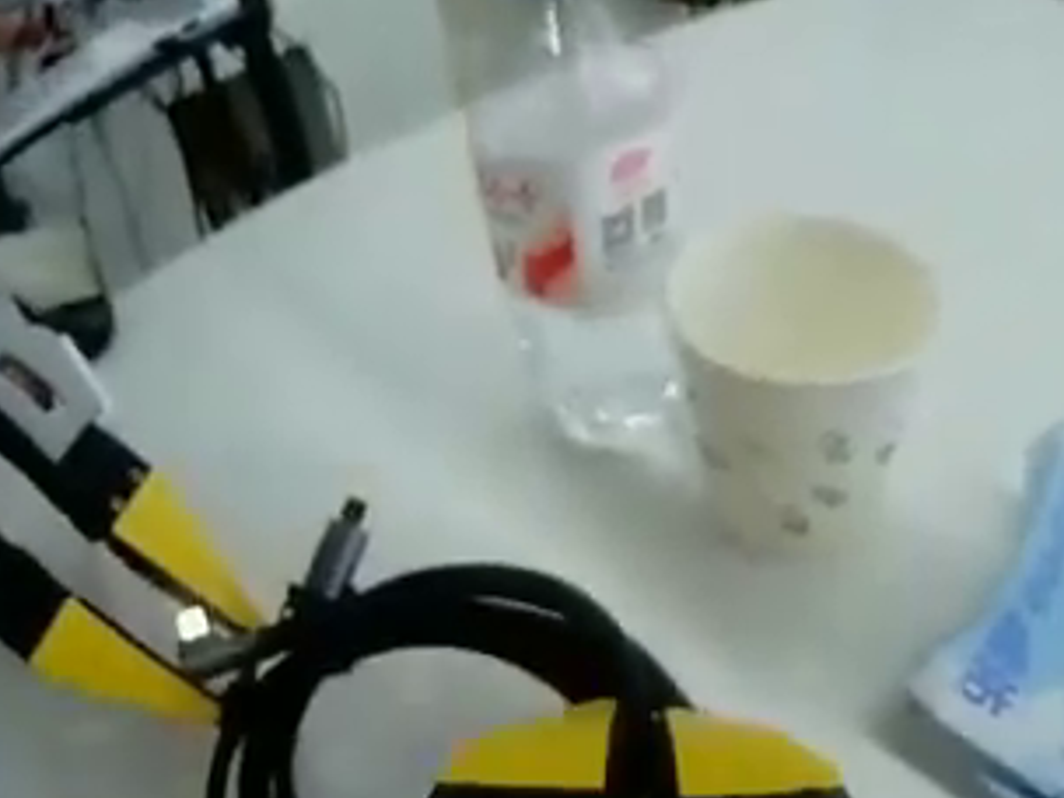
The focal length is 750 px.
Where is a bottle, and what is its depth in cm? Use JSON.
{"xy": [568, 141], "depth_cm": 18.6}
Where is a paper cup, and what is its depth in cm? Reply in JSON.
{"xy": [803, 316], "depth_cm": 18.1}
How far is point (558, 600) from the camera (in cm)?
15.6
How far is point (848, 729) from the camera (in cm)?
17.4
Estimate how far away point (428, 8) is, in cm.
176.6
